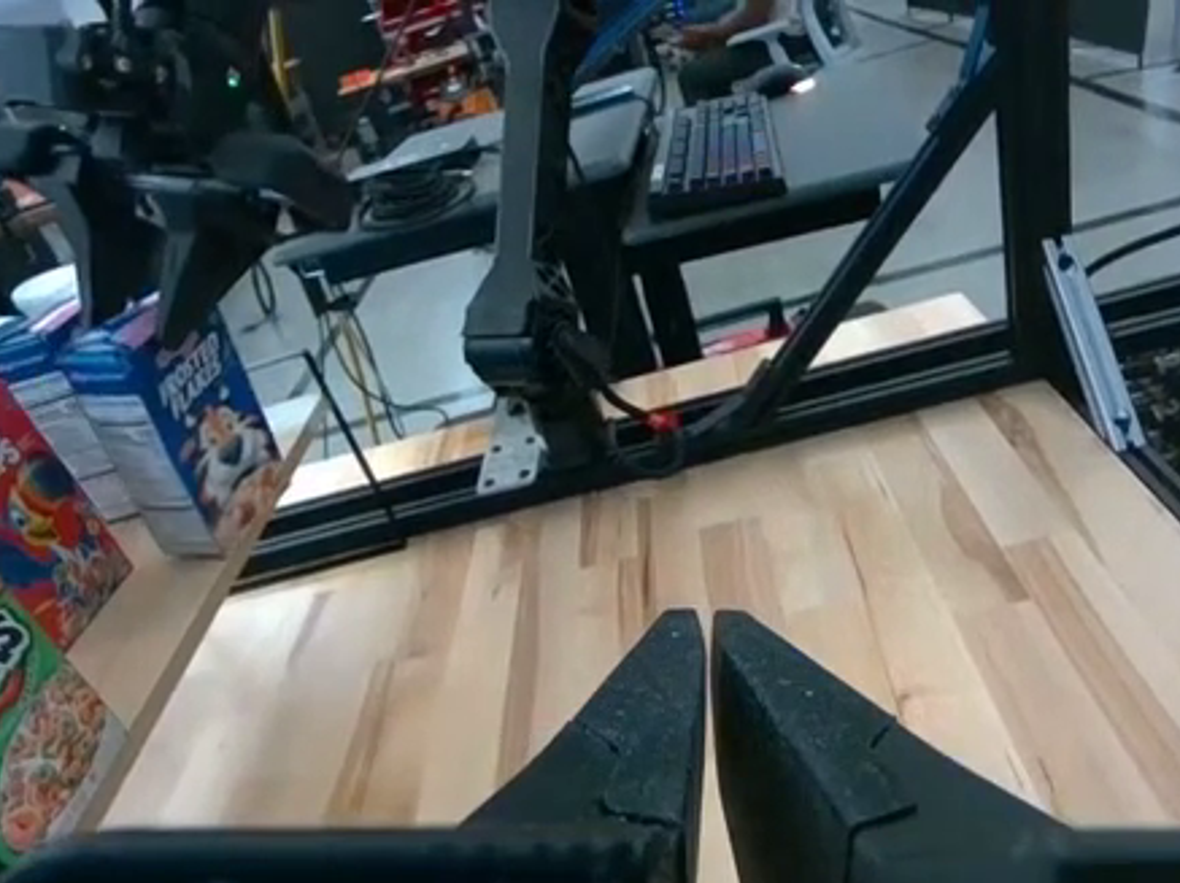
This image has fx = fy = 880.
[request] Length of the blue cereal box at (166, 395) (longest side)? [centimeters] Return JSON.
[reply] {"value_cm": 13.2}
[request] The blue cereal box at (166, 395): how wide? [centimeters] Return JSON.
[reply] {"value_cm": 8.8}
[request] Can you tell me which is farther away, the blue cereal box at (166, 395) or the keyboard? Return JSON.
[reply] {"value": "keyboard"}
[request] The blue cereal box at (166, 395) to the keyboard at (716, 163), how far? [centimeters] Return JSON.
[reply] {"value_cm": 76.9}
